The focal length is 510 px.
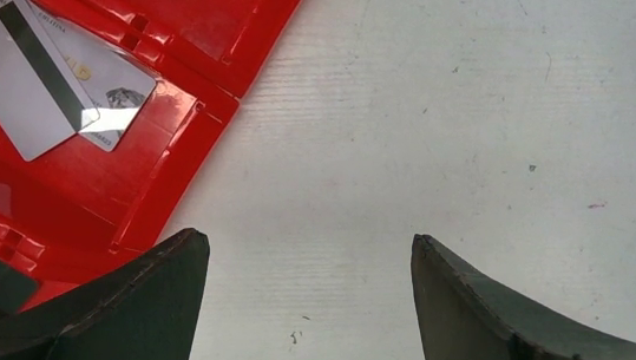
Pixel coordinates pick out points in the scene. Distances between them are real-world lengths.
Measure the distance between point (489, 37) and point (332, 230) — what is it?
0.167 metres

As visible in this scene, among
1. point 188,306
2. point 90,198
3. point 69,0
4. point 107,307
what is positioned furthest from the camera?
point 90,198

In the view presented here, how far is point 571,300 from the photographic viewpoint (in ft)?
1.191

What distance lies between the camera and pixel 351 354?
354 mm

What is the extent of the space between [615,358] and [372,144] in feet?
0.928

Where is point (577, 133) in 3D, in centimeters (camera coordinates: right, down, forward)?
(18.1, -3.2, 35.1)

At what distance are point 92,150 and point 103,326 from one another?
0.875 ft

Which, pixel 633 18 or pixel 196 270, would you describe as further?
pixel 633 18

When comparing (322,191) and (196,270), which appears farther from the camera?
(322,191)

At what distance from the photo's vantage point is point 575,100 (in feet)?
1.145

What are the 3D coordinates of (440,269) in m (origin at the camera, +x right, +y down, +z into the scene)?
(0.027, 0.020, 0.111)

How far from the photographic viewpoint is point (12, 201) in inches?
11.03

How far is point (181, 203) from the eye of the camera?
0.335 m

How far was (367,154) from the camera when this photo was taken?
34.2cm

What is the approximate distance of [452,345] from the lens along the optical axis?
10.1 centimetres

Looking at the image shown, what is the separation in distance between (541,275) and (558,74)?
140mm

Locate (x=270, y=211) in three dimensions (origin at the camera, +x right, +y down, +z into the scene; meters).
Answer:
(-0.031, 0.021, 0.340)

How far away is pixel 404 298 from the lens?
35.3 centimetres

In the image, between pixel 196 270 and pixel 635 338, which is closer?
pixel 196 270

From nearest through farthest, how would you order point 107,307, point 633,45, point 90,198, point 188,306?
point 107,307 → point 188,306 → point 90,198 → point 633,45

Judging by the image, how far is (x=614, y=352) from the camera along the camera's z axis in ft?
0.219

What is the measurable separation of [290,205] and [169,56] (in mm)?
130

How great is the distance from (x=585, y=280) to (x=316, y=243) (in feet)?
0.645
